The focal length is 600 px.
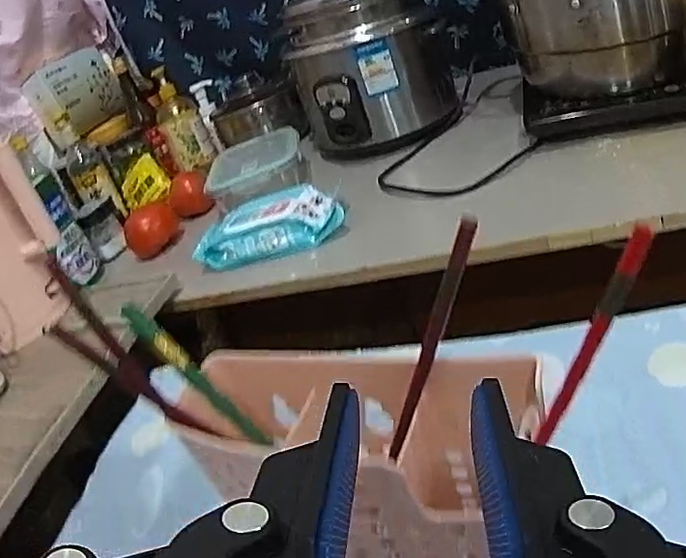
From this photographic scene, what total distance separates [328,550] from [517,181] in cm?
64.7

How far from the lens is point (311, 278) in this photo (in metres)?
0.656

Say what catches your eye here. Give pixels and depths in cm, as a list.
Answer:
- grey counter [603,186]: 59.2 cm
- pink perforated utensil holder [419,534]: 26.2 cm

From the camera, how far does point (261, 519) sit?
7.7 cm

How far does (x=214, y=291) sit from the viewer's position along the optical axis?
2.353 ft

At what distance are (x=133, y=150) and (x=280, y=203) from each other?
0.439m

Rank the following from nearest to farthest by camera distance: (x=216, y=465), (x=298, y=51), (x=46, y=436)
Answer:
(x=216, y=465), (x=46, y=436), (x=298, y=51)

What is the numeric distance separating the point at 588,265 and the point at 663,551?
0.642m

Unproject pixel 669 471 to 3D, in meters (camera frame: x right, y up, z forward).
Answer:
(0.199, -0.123, 0.319)

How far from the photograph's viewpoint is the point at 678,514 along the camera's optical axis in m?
0.291

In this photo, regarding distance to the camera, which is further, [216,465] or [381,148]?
[381,148]

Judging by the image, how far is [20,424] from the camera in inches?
21.71

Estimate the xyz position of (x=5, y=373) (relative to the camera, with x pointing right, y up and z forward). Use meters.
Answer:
(-0.432, -0.122, 0.669)

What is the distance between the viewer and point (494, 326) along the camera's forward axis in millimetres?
740

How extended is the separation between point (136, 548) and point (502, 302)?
1.649ft

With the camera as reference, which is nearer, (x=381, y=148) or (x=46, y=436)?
(x=46, y=436)

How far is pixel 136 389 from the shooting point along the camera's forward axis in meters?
0.287

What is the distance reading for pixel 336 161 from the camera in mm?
952
